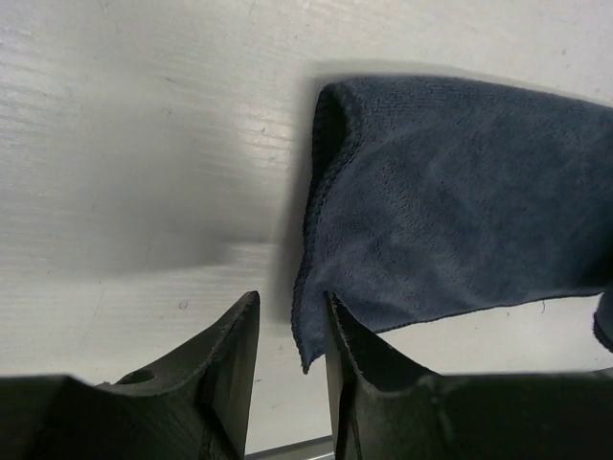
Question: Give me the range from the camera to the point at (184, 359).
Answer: 82 millimeters

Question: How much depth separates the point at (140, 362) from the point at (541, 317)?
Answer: 158 millimeters

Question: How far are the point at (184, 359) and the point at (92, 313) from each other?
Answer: 90 millimeters

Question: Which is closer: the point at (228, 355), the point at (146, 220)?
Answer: The point at (228, 355)

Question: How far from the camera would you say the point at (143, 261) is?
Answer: 144 millimeters

